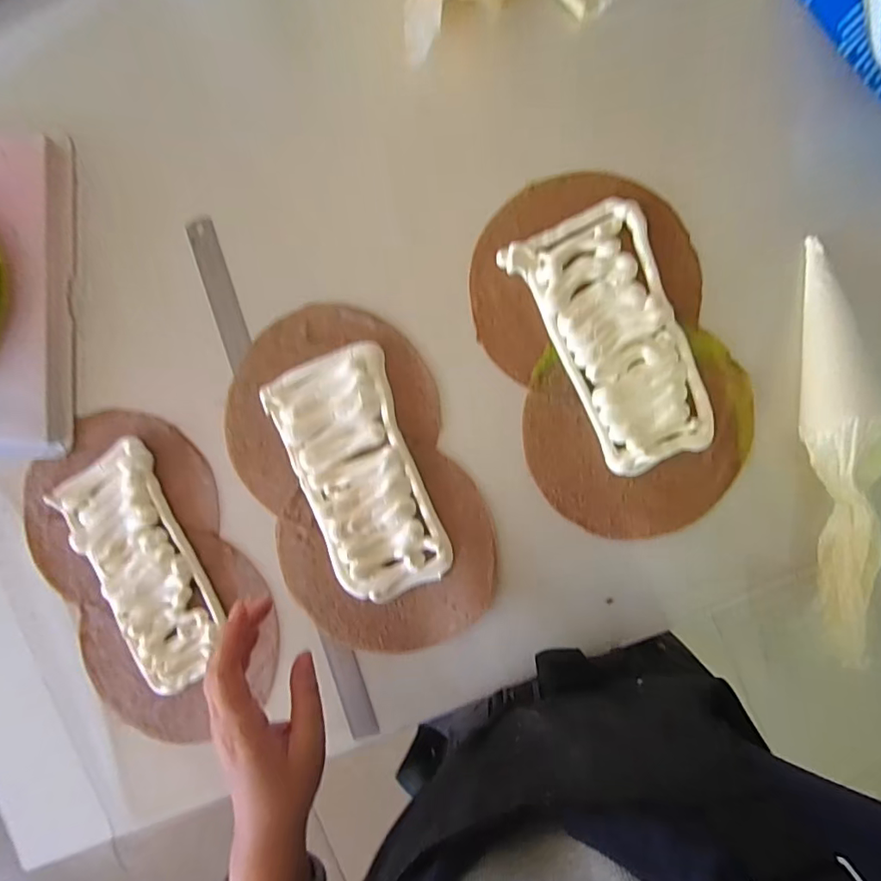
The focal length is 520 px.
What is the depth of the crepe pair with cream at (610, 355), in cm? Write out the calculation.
Edge pixels: (543, 181), (679, 530)
Real size ≈ 34.0 cm
Size in pixels = √((679 − 543)² + (530 − 181)²) = 375 px
Depth = focal length × real size / size in pixels = 520 × 34.0 / 375 = 47.1 cm
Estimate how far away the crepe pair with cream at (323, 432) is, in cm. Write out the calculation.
Edge pixels: (286, 314), (437, 645)
Real size ≈ 34.5 cm
Size in pixels = √((437 − 286)² + (645 − 314)²) = 364 px
Depth = focal length × real size / size in pixels = 520 × 34.5 / 364 = 49.3 cm
